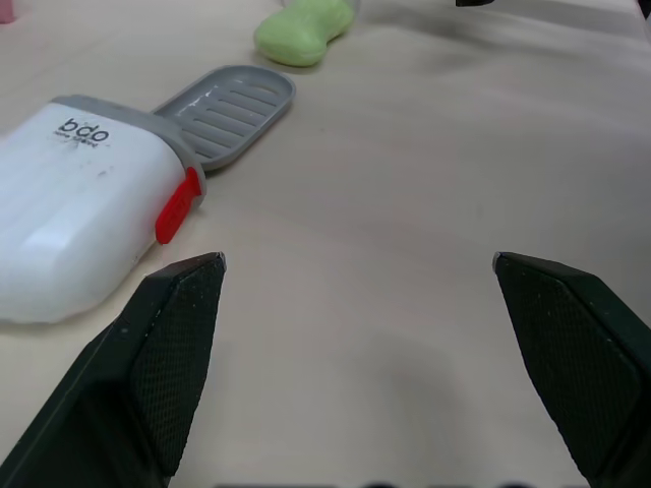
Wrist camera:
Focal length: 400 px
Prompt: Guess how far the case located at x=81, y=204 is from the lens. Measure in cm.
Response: Approx. 13 cm

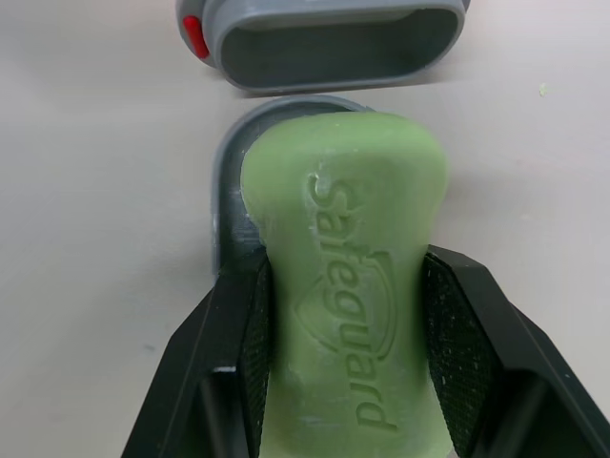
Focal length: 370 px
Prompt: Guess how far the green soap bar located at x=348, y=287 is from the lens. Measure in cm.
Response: Approx. 8 cm

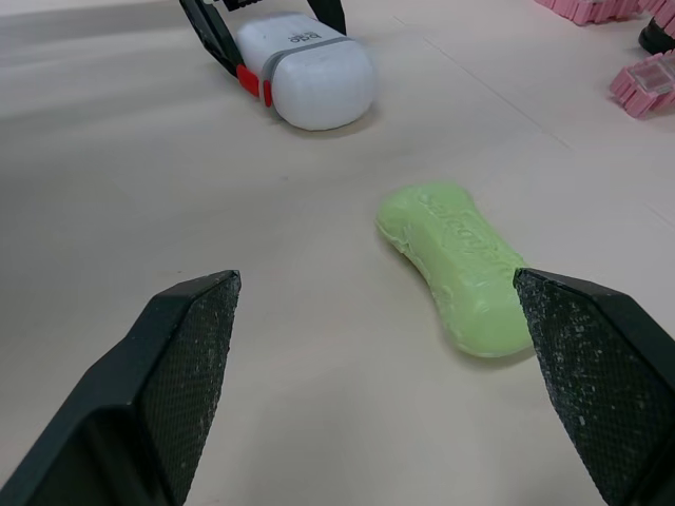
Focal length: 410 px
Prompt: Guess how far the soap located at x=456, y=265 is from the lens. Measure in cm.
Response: Approx. 16 cm

